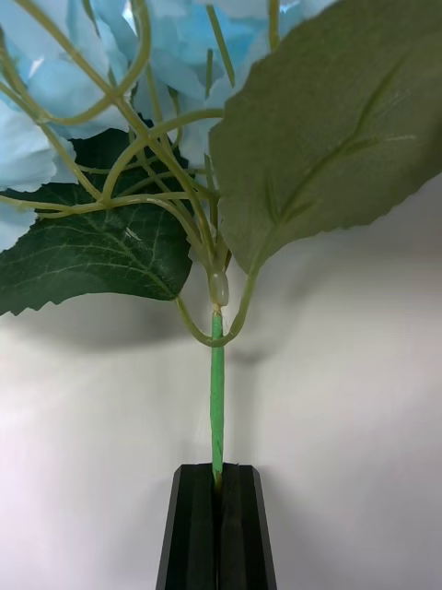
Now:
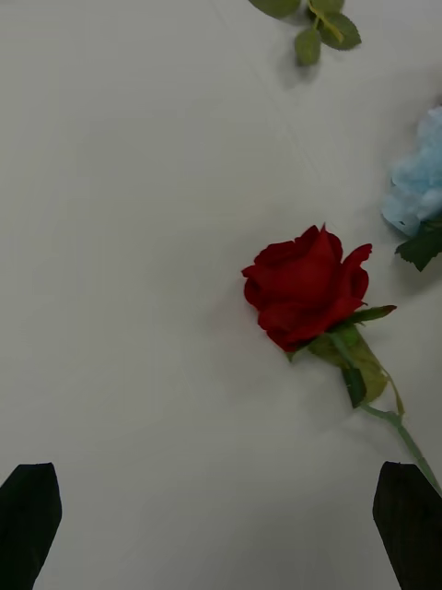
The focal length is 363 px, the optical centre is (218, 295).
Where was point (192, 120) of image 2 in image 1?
out of view
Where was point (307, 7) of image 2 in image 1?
out of view
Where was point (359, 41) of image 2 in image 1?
out of view
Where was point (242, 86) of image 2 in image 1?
out of view
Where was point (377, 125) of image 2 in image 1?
out of view
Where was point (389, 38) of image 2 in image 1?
out of view
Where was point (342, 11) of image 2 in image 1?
out of view
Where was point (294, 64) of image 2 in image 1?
out of view
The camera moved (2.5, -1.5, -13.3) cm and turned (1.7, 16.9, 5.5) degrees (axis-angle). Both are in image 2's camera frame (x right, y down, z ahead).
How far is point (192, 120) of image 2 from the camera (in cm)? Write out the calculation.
Same point in image 1: out of view, so can't triangulate
Depth: about 28.5 cm
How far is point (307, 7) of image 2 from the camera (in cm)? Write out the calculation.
Same point in image 1: out of view, so can't triangulate
Depth: about 33.2 cm
